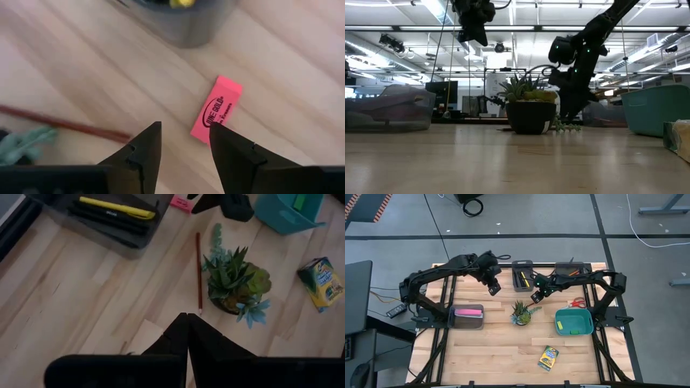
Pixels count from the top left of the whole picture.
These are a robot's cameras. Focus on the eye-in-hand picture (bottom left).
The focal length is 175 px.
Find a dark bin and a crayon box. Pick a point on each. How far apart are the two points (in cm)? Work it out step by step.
Dark bin: at (102, 223), depth ~ 32.5 cm
Crayon box: at (323, 282), depth ~ 40.5 cm
Offset across the image ~ 49.5 cm
Depth offset = 40.5 - 32.5 = 8.0 cm
Straight-line distance = sqrt(offset across the image**2 + depth offset**2) = sqrt(49.5**2 + 8.0**2) = 50.1 cm
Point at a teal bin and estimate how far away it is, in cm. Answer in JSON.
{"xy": [281, 209], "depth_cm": 35.3}
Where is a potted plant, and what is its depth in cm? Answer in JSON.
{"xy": [235, 282], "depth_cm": 26.4}
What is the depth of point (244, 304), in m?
0.276
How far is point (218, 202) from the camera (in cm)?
30.1
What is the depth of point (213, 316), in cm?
35.9
